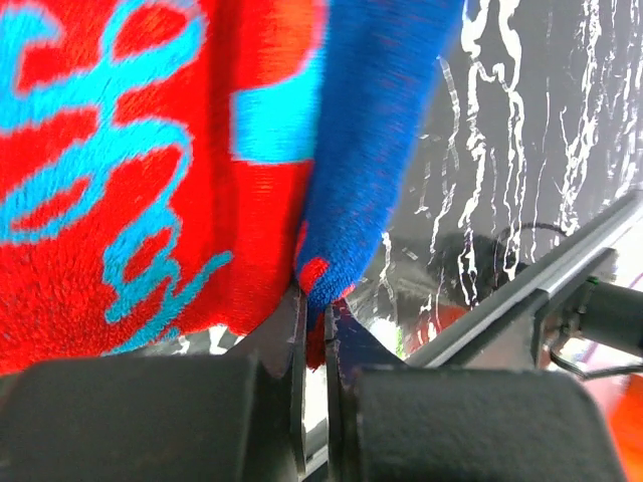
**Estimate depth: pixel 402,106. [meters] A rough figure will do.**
Around 0.13 m.

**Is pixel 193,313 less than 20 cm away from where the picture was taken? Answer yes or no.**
Yes.

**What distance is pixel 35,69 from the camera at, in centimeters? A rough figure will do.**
Around 9 cm.

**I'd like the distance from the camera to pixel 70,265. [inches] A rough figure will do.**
Around 4 in.

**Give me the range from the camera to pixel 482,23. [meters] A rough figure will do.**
Around 0.22 m.

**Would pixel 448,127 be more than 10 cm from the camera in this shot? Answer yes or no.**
Yes.

